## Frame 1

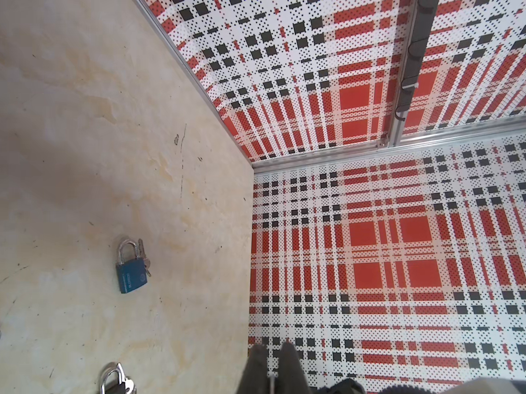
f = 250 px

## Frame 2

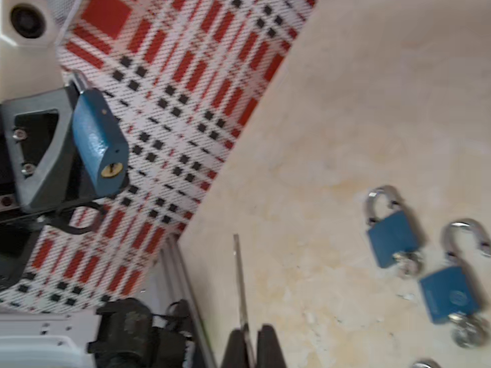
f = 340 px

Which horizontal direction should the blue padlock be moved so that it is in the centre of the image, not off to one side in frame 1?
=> Right.
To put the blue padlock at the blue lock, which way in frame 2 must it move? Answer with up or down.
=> Down.
